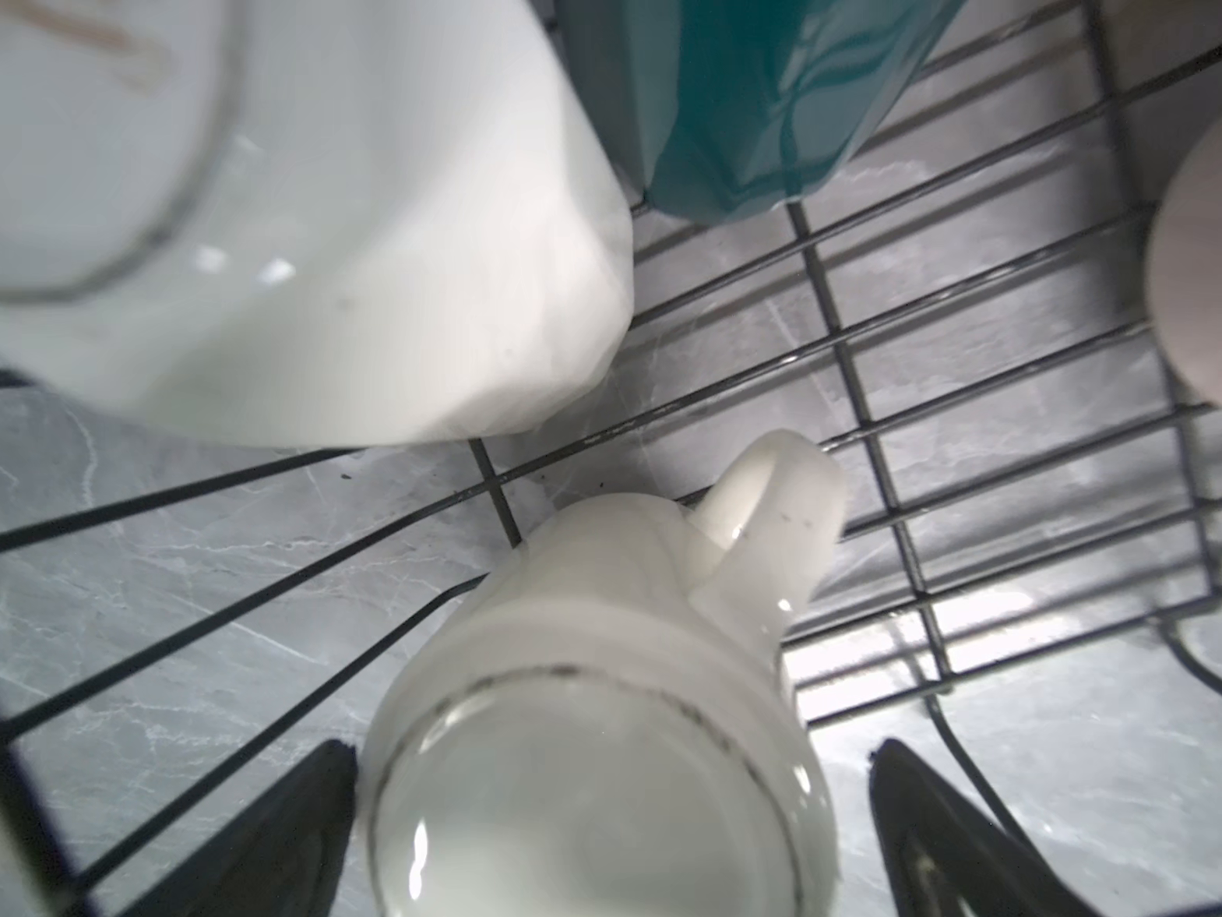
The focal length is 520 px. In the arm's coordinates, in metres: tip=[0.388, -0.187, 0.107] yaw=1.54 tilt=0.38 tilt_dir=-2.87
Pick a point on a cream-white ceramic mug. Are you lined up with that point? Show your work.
Cream-white ceramic mug: pixel (595, 787)
Where the gripper would land: (610, 775)
Gap right in the image: about 0.000 m
Gap up in the image: about 0.010 m (measured parallel to the ground, though from here the point appears below the landing spot)
Image right, in the arm's axes = (cos(yaw), sin(yaw)) = (cos(1.54), sin(1.54)) = (0.031, 1.000)
Image up, in the arm's axes = (-sin(yaw), cos(yaw)) = (-1.000, 0.031)
Move = gap right * image right + gap up * image up = 0.000 * (0.031, 1.000) + 0.010 * (-1.000, 0.031) = (-0.010, 0.000) m
Goal = tip + move = (0.388, -0.187) + (-0.010, 0.000) = (0.378, -0.187) m
Length of the move = sqrt((-0.010)^2 + 0.000^2) = 0.010 m
Lined up (within 0.02 m)? 0.010 < 0.02, so yes
